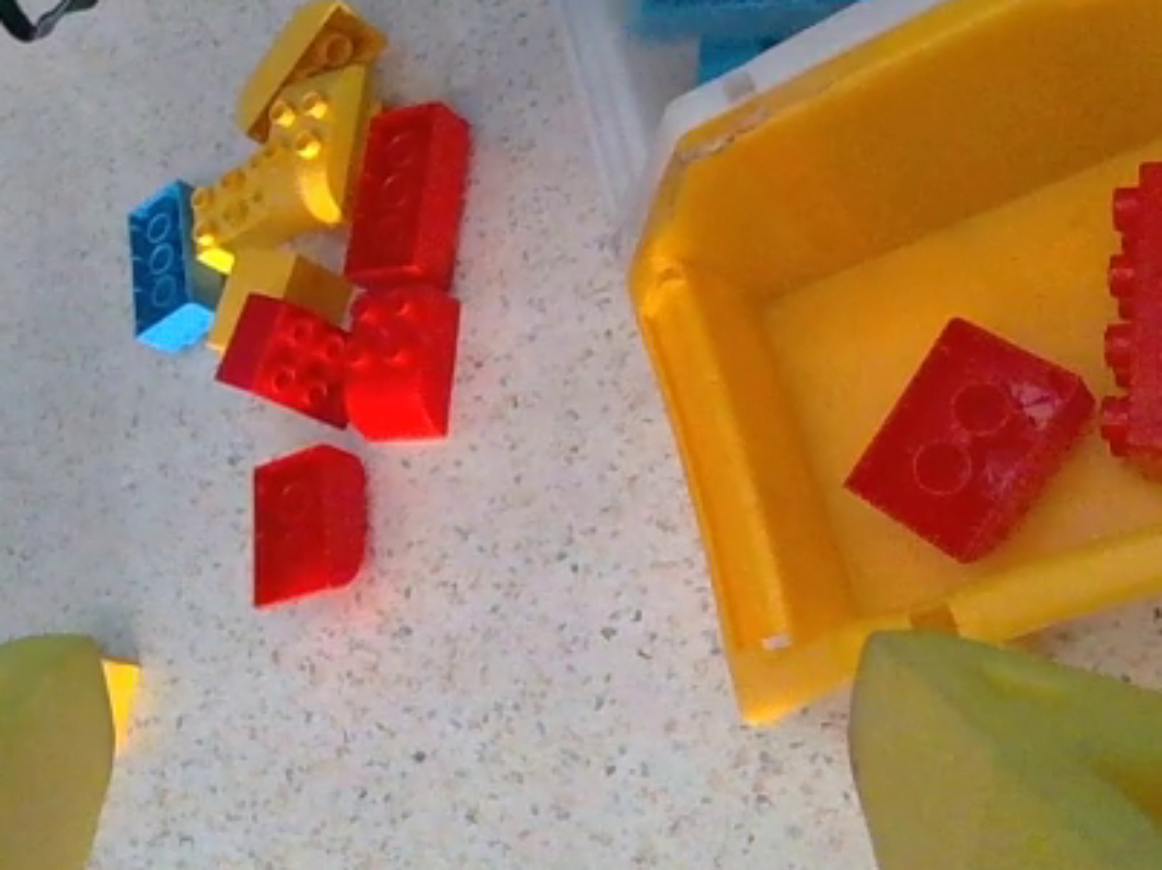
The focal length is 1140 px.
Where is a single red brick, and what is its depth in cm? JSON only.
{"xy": [304, 521], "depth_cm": 35.9}
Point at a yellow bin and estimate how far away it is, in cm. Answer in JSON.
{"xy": [706, 380], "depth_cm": 27.4}
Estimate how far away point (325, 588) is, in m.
0.345
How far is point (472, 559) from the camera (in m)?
0.347
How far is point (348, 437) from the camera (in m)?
0.393
